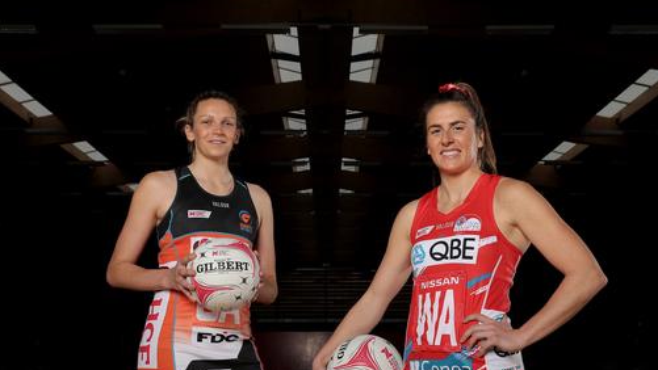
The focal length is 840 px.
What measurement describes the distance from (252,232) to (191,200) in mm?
252

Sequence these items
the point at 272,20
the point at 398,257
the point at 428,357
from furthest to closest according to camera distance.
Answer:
1. the point at 272,20
2. the point at 398,257
3. the point at 428,357

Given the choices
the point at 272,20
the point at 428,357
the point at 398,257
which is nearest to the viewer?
the point at 428,357

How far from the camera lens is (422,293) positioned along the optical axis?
2.19 m

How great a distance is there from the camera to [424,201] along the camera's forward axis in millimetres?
2467

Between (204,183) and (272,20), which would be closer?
(204,183)

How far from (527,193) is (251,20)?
914 centimetres

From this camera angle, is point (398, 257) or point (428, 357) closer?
point (428, 357)

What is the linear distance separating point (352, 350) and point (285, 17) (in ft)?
29.1

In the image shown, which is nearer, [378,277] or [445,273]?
[445,273]

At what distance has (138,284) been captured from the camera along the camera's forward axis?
2.73 metres

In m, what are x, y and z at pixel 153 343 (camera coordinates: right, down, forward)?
(-0.57, 0.51, 2.72)

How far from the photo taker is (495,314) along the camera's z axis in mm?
2123

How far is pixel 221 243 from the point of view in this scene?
2684 mm

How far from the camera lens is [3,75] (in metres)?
13.5

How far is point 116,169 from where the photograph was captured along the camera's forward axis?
2068 centimetres

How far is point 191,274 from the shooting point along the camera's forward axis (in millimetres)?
2593

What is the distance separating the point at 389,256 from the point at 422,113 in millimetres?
445

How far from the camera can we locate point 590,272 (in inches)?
80.3

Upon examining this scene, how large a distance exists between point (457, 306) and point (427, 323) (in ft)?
0.32

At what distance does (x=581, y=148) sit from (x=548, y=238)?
17.2 m

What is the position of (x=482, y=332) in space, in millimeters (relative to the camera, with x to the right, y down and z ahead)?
(362, 348, 1975)

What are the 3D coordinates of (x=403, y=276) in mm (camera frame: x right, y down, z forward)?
(233, 284, 2612)
